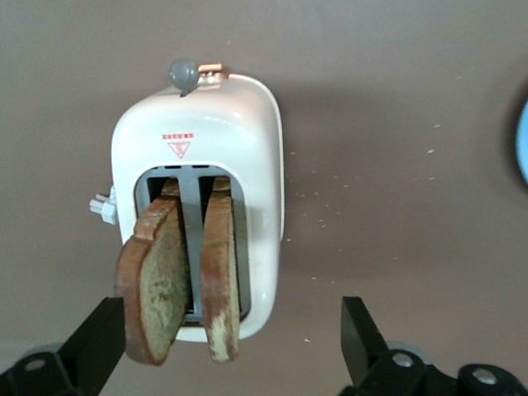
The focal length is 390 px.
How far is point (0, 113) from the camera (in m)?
0.465
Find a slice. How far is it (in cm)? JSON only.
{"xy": [218, 266], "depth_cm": 24.6}
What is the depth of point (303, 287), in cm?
50.8
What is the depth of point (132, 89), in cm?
44.5
